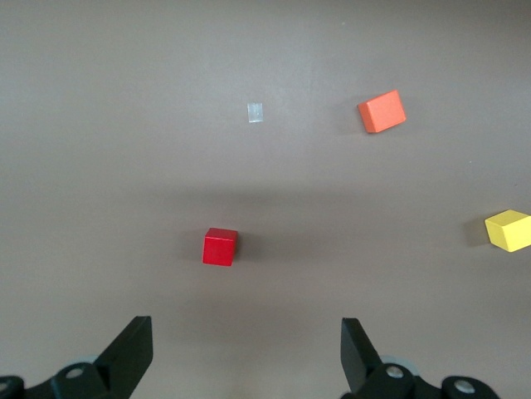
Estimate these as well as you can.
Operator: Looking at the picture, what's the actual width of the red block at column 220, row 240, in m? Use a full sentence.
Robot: The red block at column 220, row 240 is approximately 0.05 meters in width.
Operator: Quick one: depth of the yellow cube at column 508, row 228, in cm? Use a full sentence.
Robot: The estimated depth of the yellow cube at column 508, row 228 from the camera is 53 centimeters.
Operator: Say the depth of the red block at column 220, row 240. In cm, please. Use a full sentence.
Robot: The camera is separated from the red block at column 220, row 240 by 53 centimeters.
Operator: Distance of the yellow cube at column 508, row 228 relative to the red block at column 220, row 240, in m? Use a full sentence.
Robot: The vector from the red block at column 220, row 240 to the yellow cube at column 508, row 228 has a length of 0.48 meters.
